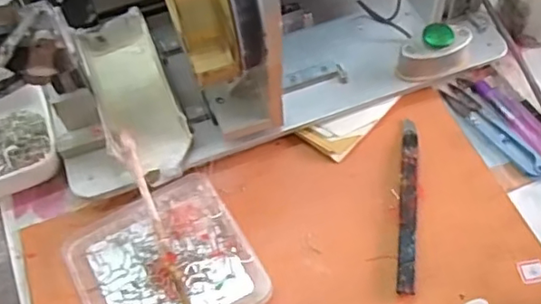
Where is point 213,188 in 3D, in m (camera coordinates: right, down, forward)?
(-0.040, 0.026, 0.415)

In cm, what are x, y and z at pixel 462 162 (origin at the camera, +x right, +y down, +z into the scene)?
(14.1, 0.8, 41.7)

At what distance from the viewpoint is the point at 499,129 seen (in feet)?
1.407

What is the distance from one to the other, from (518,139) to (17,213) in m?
0.368

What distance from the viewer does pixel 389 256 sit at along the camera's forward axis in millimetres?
386

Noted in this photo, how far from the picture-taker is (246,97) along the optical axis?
41.6 cm

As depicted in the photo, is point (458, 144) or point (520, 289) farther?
point (458, 144)

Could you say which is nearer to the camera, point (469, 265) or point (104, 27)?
point (469, 265)

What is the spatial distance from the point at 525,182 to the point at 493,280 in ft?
0.263

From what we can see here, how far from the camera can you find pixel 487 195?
40.2 cm

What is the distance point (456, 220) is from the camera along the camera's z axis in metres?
0.392

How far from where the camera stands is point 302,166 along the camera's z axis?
42.4 centimetres

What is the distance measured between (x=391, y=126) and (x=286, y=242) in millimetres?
122

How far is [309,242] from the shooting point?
15.43 inches

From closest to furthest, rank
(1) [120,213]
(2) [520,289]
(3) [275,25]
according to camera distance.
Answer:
(3) [275,25] < (2) [520,289] < (1) [120,213]

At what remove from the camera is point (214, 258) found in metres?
0.390

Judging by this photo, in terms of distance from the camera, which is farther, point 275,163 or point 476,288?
point 275,163

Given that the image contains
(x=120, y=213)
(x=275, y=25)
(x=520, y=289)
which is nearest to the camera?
(x=275, y=25)

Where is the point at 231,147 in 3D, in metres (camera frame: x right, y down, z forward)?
(-0.028, -0.004, 0.421)

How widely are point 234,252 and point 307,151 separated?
9.5cm

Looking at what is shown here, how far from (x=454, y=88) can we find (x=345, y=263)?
0.176 metres

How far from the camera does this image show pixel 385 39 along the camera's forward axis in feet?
1.524

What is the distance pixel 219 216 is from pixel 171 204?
3.6 cm
